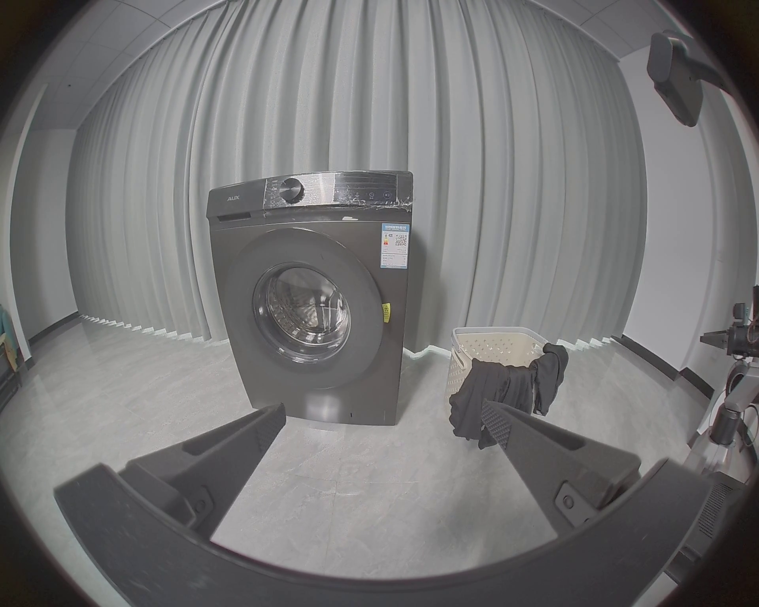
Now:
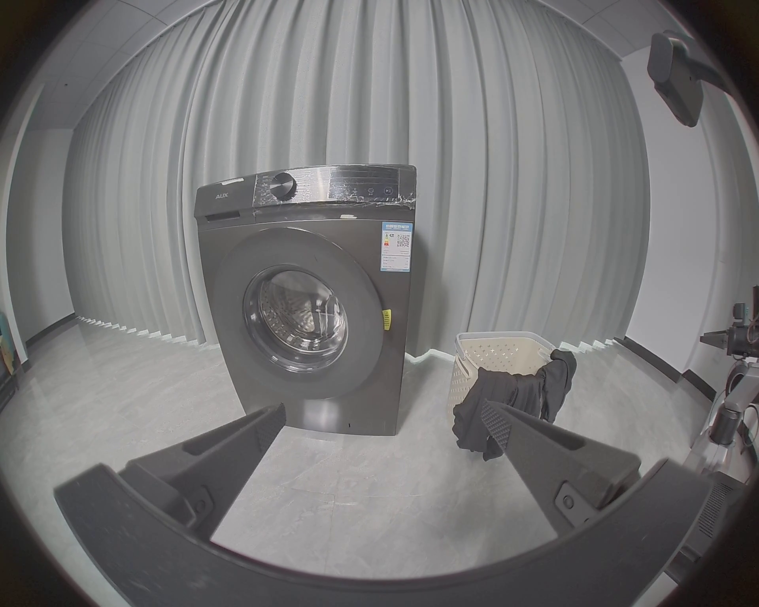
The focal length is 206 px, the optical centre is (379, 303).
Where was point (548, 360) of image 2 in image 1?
[541, 354]
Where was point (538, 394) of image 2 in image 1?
[530, 385]
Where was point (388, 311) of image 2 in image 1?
[387, 304]
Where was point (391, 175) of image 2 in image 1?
[390, 180]
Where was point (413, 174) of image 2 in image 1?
[410, 179]
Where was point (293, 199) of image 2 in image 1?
[301, 202]
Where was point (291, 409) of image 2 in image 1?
[294, 403]
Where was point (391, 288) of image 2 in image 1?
[390, 284]
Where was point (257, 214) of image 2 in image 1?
[266, 216]
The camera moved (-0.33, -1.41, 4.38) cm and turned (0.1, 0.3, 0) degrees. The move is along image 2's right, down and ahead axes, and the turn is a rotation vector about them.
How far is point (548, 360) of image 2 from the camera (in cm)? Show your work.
Same point in image 1: (541, 354)
Lens distortion: too large to triangulate
Estimated depth ≈ 61.4 cm
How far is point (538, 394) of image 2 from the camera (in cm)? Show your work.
Same point in image 1: (530, 385)
Lens distortion: too large to triangulate
Estimated depth ≈ 48.5 cm
